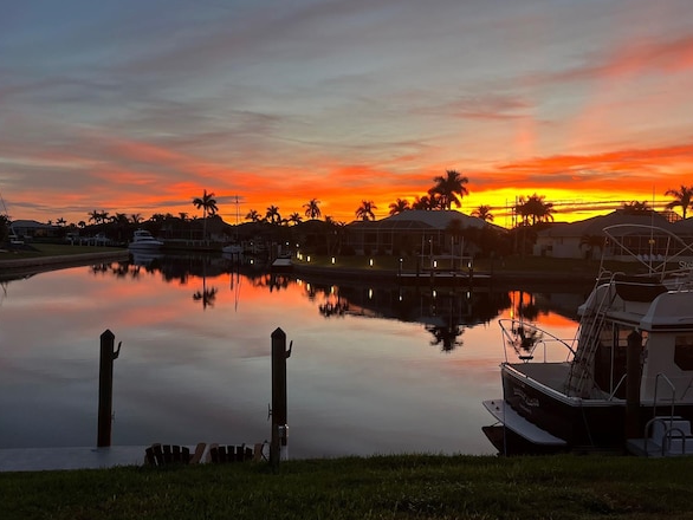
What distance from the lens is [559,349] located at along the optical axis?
78.9 feet

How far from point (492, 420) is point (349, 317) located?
1953 cm

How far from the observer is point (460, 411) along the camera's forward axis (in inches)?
615

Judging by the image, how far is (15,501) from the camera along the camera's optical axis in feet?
21.7

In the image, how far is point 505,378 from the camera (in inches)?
566

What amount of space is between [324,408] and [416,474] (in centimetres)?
816

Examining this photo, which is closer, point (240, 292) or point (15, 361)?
point (15, 361)

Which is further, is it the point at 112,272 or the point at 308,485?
the point at 112,272

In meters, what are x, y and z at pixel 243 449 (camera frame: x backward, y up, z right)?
(-9.31, -2.68, -1.46)

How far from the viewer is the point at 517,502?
644 cm

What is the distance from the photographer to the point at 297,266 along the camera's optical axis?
69.4m

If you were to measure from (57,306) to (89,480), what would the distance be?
3094 centimetres

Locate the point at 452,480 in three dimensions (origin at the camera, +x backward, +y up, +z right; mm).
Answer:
(-7484, -2505, 1201)

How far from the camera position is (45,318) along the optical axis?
31080mm

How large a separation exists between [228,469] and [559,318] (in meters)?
29.4

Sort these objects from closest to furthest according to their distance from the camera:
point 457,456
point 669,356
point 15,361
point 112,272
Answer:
point 457,456 < point 669,356 < point 15,361 < point 112,272

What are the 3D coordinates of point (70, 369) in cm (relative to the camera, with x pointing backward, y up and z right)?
(-1981, -329, -829)

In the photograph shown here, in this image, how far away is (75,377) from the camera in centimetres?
1863

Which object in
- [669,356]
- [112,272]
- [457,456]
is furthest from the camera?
[112,272]

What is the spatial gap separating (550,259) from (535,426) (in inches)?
2625

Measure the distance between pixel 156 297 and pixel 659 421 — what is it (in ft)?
120

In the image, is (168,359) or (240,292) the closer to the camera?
(168,359)

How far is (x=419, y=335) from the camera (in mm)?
28217
